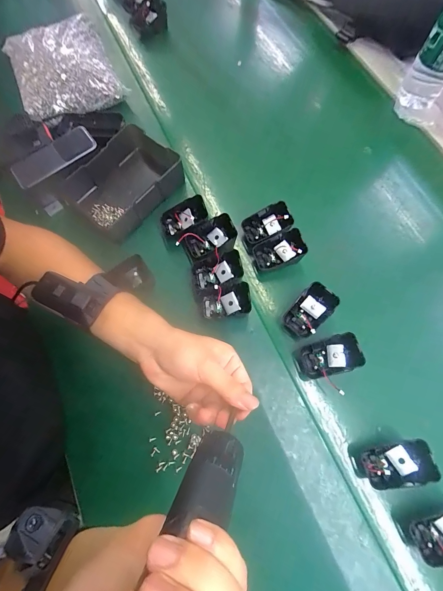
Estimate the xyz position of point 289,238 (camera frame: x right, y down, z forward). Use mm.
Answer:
(95, -78, 417)

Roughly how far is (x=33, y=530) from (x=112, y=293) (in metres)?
0.205

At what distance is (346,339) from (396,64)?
1.781ft

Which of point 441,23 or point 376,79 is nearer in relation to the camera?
point 441,23

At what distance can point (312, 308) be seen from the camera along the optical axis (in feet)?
1.286

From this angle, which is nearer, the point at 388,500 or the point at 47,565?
the point at 47,565

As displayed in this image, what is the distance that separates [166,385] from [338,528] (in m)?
0.253

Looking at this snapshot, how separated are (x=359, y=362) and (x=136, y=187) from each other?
0.423 meters

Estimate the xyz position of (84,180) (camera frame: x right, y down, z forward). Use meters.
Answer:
(-0.217, -0.180, 0.462)

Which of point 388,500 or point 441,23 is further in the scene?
point 441,23

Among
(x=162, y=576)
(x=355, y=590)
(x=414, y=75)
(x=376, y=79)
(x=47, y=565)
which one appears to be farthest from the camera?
(x=376, y=79)

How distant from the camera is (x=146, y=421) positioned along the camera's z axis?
350 mm

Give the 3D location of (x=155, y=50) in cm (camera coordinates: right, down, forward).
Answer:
(-19.8, -71.9, 89.6)

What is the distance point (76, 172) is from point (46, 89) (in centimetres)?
16.2

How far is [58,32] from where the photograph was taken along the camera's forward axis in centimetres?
54.4

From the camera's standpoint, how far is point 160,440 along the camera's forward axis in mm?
344

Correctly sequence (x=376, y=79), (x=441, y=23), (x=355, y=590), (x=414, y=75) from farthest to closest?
(x=376, y=79)
(x=414, y=75)
(x=441, y=23)
(x=355, y=590)

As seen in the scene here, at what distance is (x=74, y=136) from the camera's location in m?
0.453

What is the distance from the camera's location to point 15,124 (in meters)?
0.459

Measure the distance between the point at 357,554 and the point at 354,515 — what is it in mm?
36

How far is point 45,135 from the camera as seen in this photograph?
467 millimetres

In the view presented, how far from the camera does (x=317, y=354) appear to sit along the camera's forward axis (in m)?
0.376

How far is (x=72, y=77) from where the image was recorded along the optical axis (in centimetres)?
49.2
